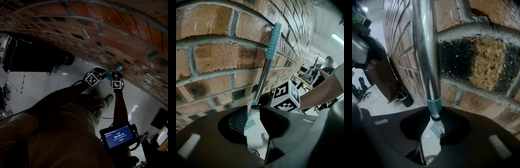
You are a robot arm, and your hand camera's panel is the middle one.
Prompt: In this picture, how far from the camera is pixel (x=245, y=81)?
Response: 5.7 in.

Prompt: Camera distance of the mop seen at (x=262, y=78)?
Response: 5.7 in.

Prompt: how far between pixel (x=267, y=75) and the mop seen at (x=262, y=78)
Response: 0.6 in.

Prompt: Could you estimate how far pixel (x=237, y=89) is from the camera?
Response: 5.4 in.

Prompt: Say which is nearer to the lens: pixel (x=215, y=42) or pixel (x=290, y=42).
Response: Pixel (x=215, y=42).

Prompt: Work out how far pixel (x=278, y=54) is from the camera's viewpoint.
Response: 6.7 in.

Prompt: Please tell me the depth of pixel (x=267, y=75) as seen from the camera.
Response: 5.5 in.

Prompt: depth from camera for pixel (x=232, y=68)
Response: 3.5 in.

